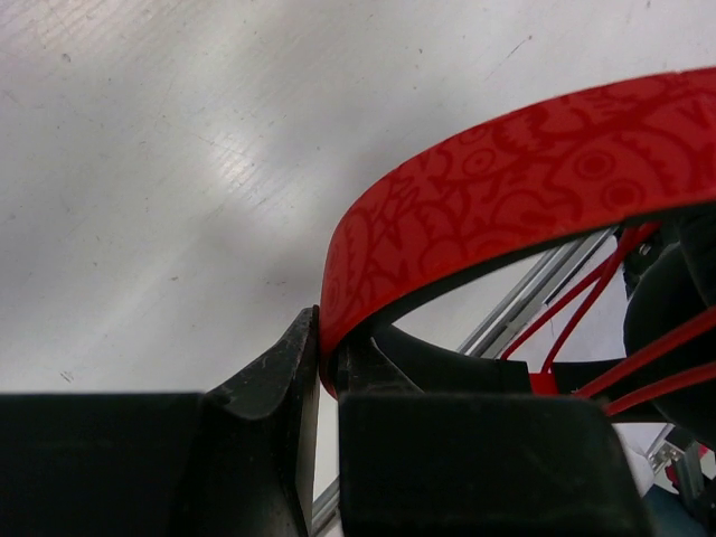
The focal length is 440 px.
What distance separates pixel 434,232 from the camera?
8.6 centimeters
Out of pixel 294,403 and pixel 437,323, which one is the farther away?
pixel 437,323
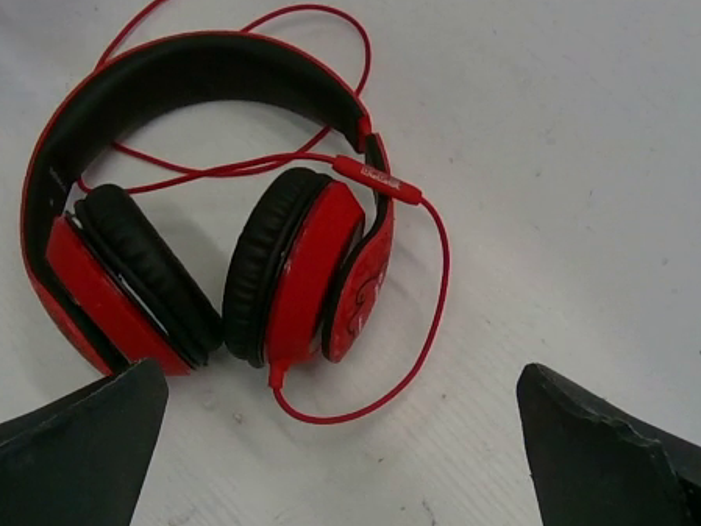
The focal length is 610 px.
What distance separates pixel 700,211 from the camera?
33.1 centimeters
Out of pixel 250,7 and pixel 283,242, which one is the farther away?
pixel 250,7
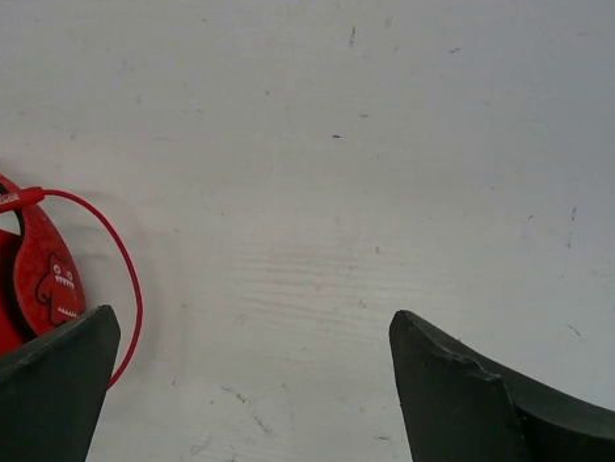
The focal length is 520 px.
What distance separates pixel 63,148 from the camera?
31.9 centimeters
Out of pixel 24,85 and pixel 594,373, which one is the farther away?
pixel 24,85
